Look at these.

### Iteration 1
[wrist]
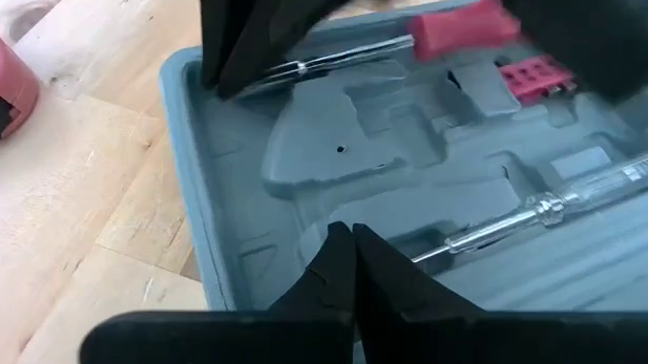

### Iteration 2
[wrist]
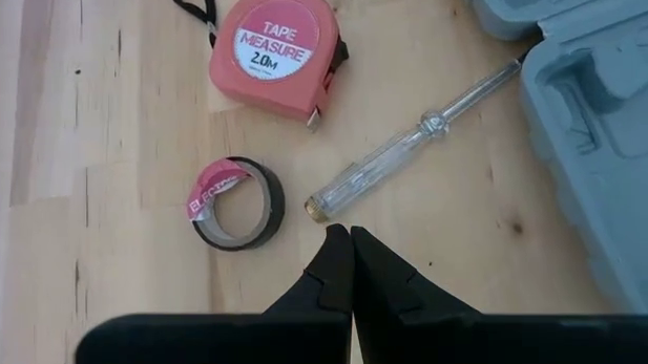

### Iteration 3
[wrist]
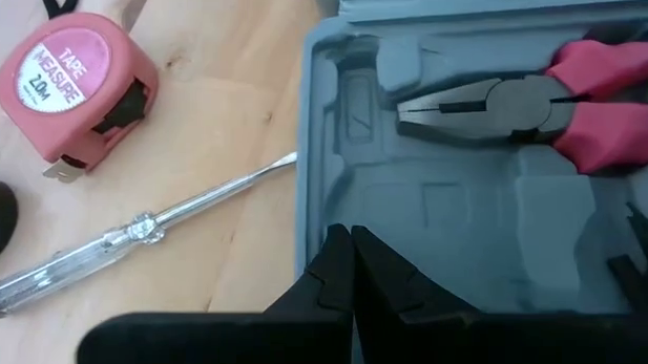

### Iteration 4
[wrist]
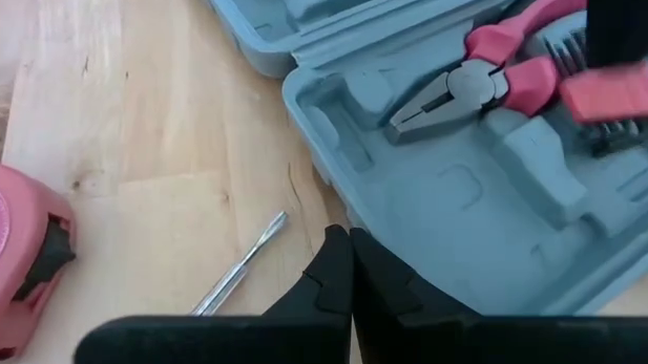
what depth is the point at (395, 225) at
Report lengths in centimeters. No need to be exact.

Looking through the camera, the point at (395, 225) is about 13cm away.

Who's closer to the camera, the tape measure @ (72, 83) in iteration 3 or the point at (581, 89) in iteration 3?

Weighing the tape measure @ (72, 83) in iteration 3 against the point at (581, 89) in iteration 3 for camera distance, the nearer is the point at (581, 89) in iteration 3.

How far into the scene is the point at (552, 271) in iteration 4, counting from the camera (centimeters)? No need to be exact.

In camera coordinates, the point at (552, 271) in iteration 4 has a depth of 13cm.

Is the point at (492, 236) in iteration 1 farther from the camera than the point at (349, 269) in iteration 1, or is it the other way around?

Of the two, the point at (492, 236) in iteration 1 and the point at (349, 269) in iteration 1, the farther is the point at (492, 236) in iteration 1.

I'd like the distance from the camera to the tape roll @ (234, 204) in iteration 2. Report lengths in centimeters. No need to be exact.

Along the camera's viewing axis, the tape roll @ (234, 204) in iteration 2 is 17cm out.

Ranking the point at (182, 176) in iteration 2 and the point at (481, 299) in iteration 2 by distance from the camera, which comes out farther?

For the point at (182, 176) in iteration 2 versus the point at (481, 299) in iteration 2, the deeper object is the point at (182, 176) in iteration 2.

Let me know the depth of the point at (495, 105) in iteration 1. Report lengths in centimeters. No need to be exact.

The point at (495, 105) in iteration 1 sits 14cm from the camera.

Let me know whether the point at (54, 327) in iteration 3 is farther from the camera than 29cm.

nope

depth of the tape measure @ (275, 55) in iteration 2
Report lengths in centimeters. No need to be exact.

Measured from the camera, the tape measure @ (275, 55) in iteration 2 is 15cm away.

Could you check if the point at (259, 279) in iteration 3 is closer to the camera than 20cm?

yep

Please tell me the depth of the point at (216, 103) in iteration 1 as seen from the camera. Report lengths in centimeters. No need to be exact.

In camera coordinates, the point at (216, 103) in iteration 1 has a depth of 14cm.

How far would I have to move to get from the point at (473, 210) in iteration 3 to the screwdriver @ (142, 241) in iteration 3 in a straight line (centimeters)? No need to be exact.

From the point at (473, 210) in iteration 3 to the screwdriver @ (142, 241) in iteration 3 it is 12cm.

